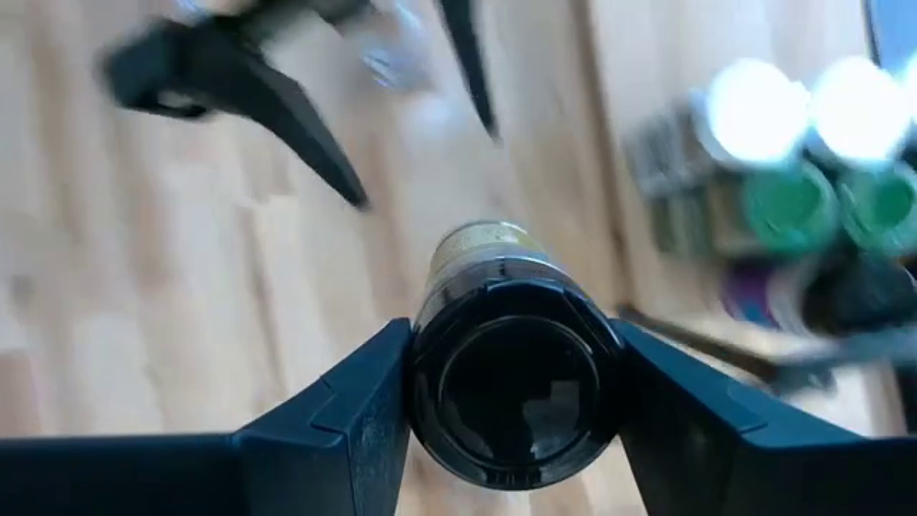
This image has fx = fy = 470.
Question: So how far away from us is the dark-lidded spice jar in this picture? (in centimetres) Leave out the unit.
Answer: 9.0

